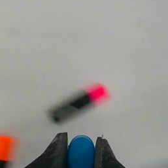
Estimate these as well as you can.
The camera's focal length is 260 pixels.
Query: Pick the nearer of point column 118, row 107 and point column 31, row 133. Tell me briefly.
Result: Point column 31, row 133, it seems.
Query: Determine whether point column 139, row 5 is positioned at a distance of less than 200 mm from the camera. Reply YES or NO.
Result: NO.
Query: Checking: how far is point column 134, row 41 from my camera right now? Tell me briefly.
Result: 499 mm or so.
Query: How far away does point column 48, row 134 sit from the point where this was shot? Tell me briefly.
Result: Estimated at 387 mm.
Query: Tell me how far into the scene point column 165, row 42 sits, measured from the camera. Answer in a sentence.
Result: The camera is 537 mm from point column 165, row 42.
